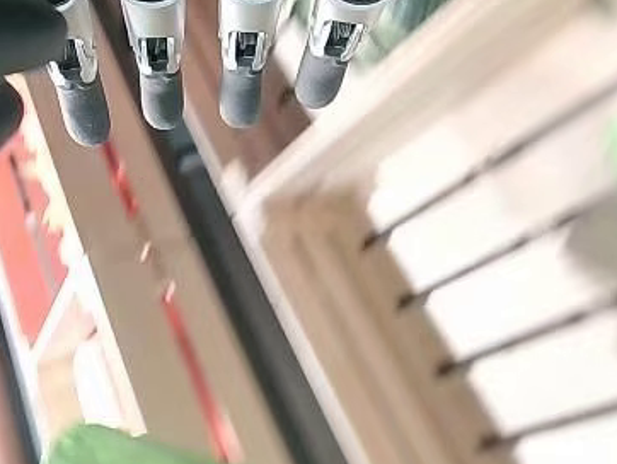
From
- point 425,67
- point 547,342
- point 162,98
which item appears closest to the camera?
point 162,98

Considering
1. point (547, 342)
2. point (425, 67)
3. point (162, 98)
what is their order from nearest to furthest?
point (162, 98) < point (425, 67) < point (547, 342)

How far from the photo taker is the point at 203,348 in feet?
1.643

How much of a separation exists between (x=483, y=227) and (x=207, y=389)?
1.015 feet

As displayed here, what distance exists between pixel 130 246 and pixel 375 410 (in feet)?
0.928

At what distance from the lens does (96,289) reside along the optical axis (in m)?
0.465

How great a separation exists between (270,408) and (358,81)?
0.307 m

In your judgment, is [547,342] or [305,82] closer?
[305,82]

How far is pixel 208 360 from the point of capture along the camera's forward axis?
19.57 inches

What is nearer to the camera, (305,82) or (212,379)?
(305,82)

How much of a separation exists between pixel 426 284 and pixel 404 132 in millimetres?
166

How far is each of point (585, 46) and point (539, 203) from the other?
13.5 centimetres

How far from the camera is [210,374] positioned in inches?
19.36

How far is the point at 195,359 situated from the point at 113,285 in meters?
0.103

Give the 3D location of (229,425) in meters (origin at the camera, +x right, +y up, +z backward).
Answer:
(-0.071, -0.174, -0.477)

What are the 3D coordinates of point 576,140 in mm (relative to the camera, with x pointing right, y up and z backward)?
(226, 78, -527)

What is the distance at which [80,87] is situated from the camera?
14.4cm

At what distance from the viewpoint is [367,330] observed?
0.582 meters

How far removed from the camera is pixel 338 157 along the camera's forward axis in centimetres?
51.1

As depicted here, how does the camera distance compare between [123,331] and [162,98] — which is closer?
[162,98]

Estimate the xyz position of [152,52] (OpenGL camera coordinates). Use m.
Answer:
(-0.044, 0.052, -0.151)

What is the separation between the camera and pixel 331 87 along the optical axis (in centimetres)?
18.1

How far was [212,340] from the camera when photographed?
1.676ft
